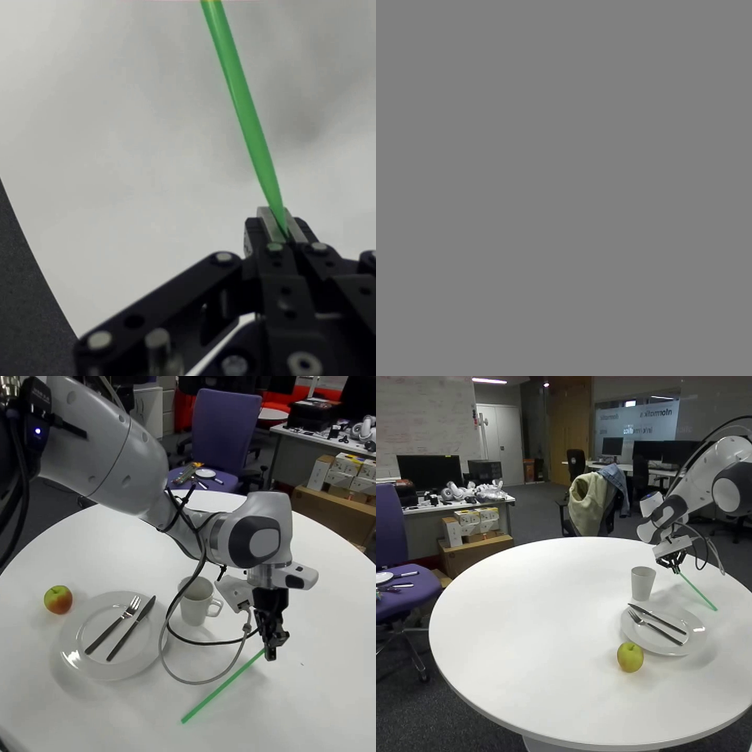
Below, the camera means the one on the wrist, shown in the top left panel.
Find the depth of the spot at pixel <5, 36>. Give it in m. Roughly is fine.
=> I'd say 0.26 m.
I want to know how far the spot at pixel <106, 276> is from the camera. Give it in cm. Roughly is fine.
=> The depth is 30 cm.
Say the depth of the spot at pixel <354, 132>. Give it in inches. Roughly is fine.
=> That's 7 in.
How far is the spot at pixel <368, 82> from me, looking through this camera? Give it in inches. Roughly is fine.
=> Estimated at 6 in.
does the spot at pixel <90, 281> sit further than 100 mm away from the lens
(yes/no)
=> Yes
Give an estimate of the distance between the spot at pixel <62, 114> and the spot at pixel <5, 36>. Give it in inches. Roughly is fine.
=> Just about 3 in.
